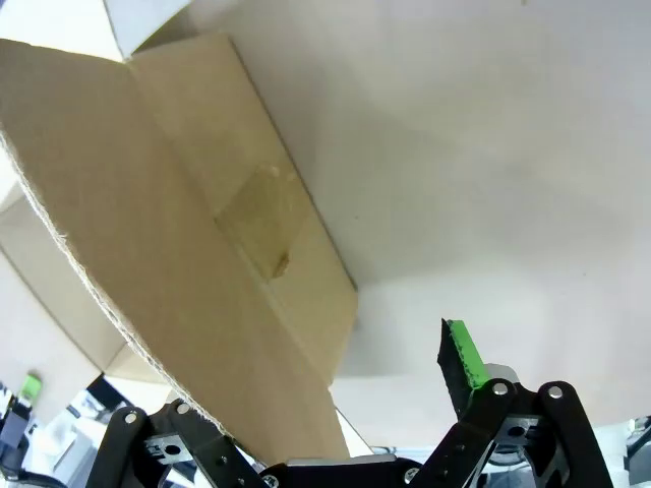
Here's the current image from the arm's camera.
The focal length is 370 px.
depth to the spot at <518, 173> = 9.0 in
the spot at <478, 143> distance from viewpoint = 8.9 in
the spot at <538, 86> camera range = 7.5 in
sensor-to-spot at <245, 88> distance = 9.2 in
